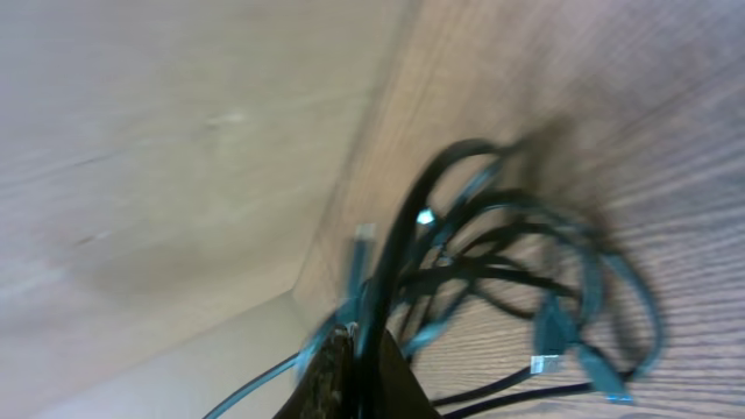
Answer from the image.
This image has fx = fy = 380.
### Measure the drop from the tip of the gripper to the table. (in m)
0.130

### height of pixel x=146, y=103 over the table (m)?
0.148

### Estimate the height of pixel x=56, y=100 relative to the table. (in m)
0.181

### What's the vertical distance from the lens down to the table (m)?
0.157

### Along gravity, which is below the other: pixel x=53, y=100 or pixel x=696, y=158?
pixel x=696, y=158

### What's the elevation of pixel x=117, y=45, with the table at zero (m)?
0.151

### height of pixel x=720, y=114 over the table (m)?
0.000

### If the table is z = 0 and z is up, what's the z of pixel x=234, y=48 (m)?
0.102

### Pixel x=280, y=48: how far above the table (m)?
0.076

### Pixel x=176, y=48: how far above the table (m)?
0.129

